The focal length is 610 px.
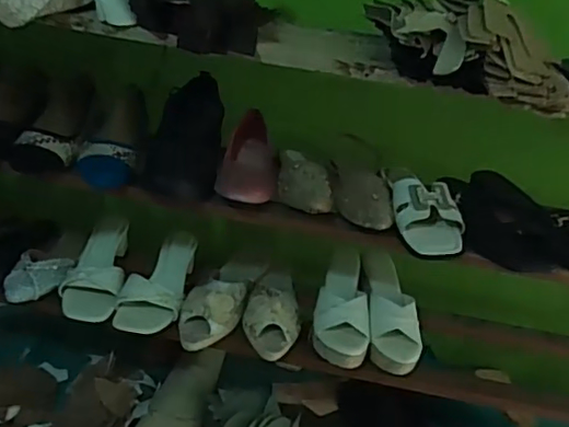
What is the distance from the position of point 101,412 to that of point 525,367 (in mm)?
828

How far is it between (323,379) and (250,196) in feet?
1.81

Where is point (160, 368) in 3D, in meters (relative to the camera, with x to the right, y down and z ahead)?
(-0.238, 0.297, 1.170)

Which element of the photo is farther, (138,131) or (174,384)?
(174,384)

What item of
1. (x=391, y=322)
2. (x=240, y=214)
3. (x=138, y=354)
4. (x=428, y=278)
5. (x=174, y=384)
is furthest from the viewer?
(x=428, y=278)

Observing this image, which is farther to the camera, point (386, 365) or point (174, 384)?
point (174, 384)

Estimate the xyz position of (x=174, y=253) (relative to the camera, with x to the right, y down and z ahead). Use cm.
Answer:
(-18.3, 6.6, 101.3)

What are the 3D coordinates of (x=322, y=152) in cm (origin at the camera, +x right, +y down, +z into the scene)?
(6.3, -10.3, 104.3)

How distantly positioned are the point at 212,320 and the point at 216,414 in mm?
203

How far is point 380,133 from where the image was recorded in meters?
1.02

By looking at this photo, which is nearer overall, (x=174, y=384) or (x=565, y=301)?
(x=174, y=384)

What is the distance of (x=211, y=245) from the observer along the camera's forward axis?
1199mm

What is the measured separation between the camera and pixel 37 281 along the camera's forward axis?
940 millimetres

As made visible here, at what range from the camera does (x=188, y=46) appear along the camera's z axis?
27.01 inches

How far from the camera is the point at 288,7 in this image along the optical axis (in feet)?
3.50

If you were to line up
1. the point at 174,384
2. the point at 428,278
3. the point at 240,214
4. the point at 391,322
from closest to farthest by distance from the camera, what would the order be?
the point at 240,214 → the point at 391,322 → the point at 174,384 → the point at 428,278

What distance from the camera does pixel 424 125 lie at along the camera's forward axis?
3.286 feet

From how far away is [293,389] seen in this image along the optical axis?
1.20 m

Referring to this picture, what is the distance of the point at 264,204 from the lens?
0.82 metres

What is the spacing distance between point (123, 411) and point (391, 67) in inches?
27.92

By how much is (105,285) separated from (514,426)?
2.668 ft

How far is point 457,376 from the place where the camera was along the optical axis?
1287mm

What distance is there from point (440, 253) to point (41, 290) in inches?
23.67
